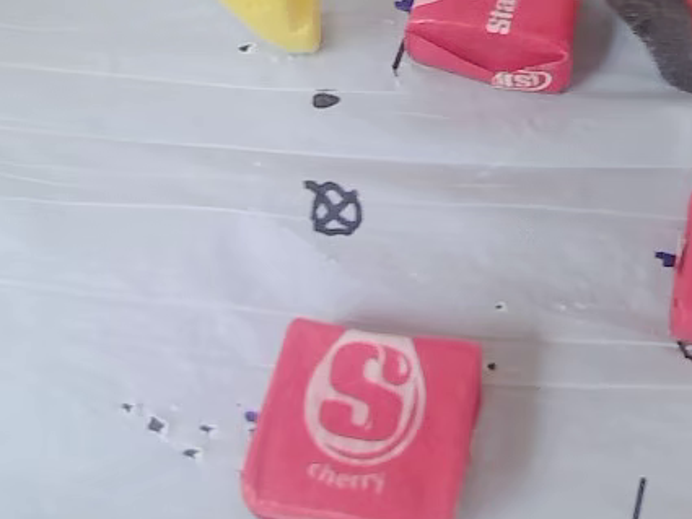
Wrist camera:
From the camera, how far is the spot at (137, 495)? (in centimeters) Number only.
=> 11.5
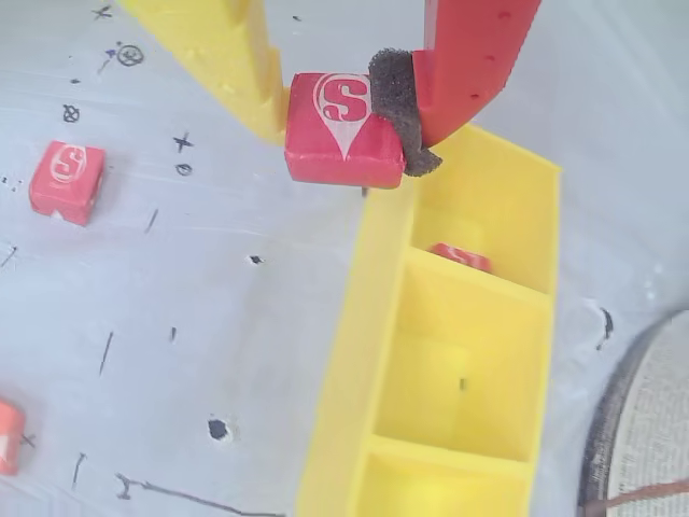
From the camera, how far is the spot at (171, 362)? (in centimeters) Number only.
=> 14.8
